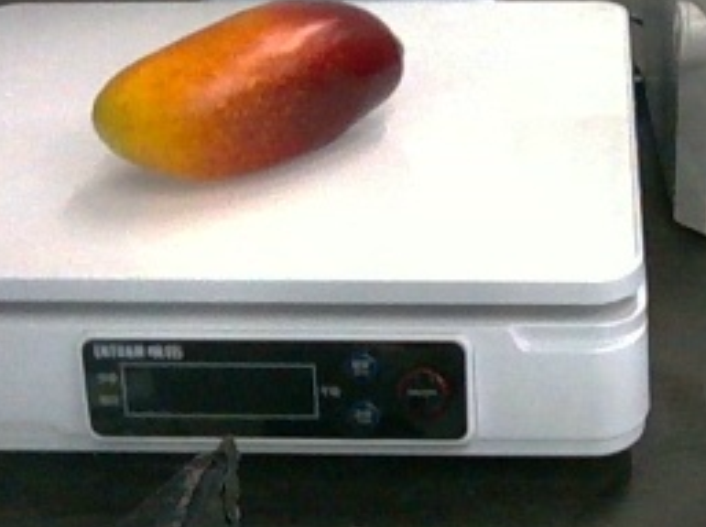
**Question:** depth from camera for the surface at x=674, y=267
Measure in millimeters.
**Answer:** Roughly 518 millimeters from the viewpoint.

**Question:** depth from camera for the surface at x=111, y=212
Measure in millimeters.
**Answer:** Roughly 429 millimeters from the viewpoint.

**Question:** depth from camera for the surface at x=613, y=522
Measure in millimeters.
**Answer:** Roughly 384 millimeters from the viewpoint.

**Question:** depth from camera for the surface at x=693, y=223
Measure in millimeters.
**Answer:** Roughly 539 millimeters from the viewpoint.

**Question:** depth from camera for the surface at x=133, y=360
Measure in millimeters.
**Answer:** Roughly 396 millimeters from the viewpoint.

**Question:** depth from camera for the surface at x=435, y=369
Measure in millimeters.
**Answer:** Roughly 377 millimeters from the viewpoint.

